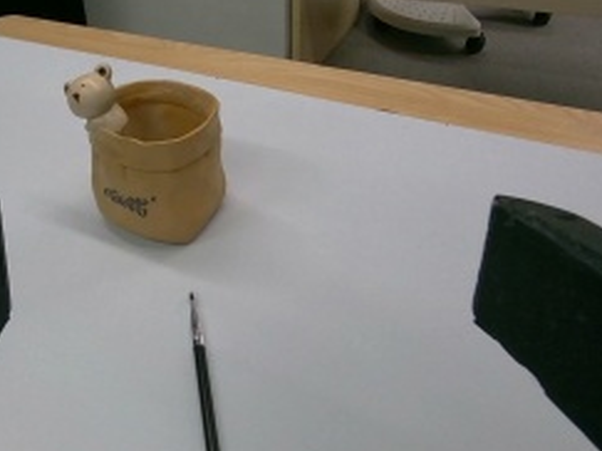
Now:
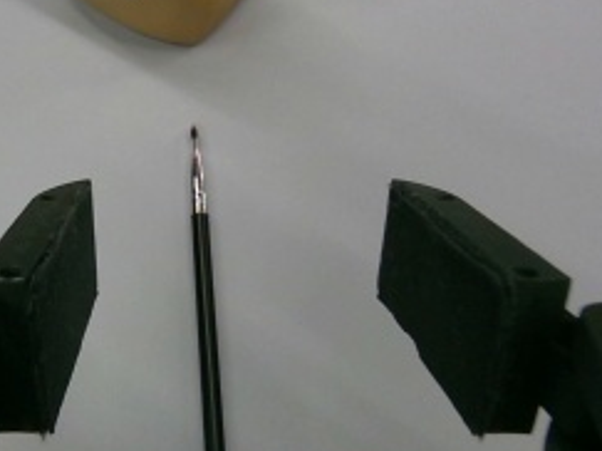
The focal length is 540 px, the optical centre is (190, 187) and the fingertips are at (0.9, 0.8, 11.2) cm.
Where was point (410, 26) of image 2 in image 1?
[339, 214]
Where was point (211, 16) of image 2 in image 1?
[196, 223]
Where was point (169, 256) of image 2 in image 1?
[180, 378]
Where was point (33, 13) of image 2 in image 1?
[80, 235]
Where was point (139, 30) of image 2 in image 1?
[151, 238]
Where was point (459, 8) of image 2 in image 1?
[373, 199]
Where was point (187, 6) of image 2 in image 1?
[179, 218]
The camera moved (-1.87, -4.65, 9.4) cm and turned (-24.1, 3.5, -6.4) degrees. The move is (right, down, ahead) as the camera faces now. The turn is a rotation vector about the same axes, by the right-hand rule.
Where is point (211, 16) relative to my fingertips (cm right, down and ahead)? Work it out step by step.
In image 1: (196, 223)
Lens distortion: small
Corrected for the turn = (196, 223) rotated by (24.1, -3.5, 6.4) degrees = (171, -14)
Parallax in x = 171 - 211 = -40 px
Pixels from centre = 171 - 190 = -19 px
Depth = (focal length * move right - pixels from centre * move ahead) / parallax = (540 * (-1.87) - (-19) * 9.4) / (-40) = (-1009.8 - (-178.6)) / (-40) = -831.2 / (-40) = 20.8 cm
Right of the camera = (x - centre x) * depth / focal length = (211 - 190) * 20.8 / 540 = 0.8 cm
Down from the camera = (y - centre y) * depth / focal length = (16 - 187) * 20.8 / 540 = -6.6 cm
Offset = (right, down, depth) - fingertips = (0.8, -6.6, 20.8) - (0.9, 0.8, 11.2) = (-0.1, -7.4, 9.6) cm
Is that point where the fingertips would close? no
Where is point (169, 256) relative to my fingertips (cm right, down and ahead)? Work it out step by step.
In image 1: (180, 378)
Lens distortion: small
Corrected for the turn = (180, 378) rotated by (24.1, -3.5, 6.4) degrees = (140, 140)
Parallax in y = 140 - 256 = -116 px
Pixels from centre = 140 - 187 = -47 px
Depth = (focal length * move down - pixels from centre * move ahead) / parallax = (540 * (-4.65) - (-47) * 9.4) / (-116) = (-2511 - (-441.8)) / (-116) = -2069.2 / (-116) = 17.8 cm
Right of the camera = (x - centre x) * depth / focal length = (169 - 190) * 17.8 / 540 = -0.7 cm
Down from the camera = (y - centre y) * depth / focal length = (256 - 187) * 17.8 / 540 = 2.3 cm
Offset = (right, down, depth) - fingertips = (-0.7, 2.3, 17.8) - (0.9, 0.8, 11.2) = (-1.6, 1.5, 6.6) cm
Is that point where the fingertips would close? no
